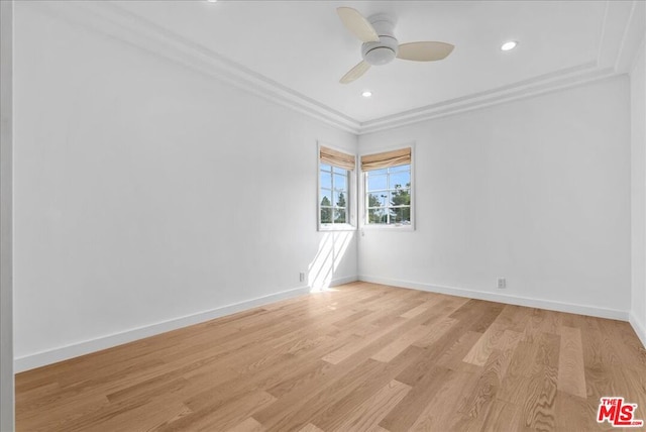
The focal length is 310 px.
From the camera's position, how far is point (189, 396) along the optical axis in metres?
1.82

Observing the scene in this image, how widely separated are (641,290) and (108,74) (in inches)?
196

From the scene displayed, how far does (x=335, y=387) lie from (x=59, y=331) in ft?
6.83

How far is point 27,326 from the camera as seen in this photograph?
7.03 ft

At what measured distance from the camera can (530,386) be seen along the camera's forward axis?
1.91 m

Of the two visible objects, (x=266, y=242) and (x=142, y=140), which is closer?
(x=142, y=140)

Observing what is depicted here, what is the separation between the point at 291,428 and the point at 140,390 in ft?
3.37

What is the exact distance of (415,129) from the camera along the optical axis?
15.4ft

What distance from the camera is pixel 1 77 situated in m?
0.64

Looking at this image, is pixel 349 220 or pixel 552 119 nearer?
pixel 552 119

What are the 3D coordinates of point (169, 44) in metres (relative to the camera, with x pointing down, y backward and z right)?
(-1.55, -2.77, -1.39)

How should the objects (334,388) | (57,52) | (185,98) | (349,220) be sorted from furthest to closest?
(349,220)
(185,98)
(57,52)
(334,388)

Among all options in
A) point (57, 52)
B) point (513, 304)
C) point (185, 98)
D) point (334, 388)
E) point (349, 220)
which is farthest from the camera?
point (349, 220)

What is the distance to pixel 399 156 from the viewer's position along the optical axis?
484cm

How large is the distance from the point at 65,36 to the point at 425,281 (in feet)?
15.5

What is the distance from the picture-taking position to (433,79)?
3535 millimetres

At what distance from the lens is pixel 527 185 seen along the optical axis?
371 cm

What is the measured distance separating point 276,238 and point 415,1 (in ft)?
9.33

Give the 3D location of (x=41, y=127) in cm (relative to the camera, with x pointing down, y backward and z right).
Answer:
(-64, -223, -205)

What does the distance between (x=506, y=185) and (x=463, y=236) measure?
0.84 metres

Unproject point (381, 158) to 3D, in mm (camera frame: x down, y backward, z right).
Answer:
(-942, -5062, 959)

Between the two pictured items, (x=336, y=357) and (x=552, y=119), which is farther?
(x=552, y=119)

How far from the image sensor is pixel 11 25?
2.12 ft
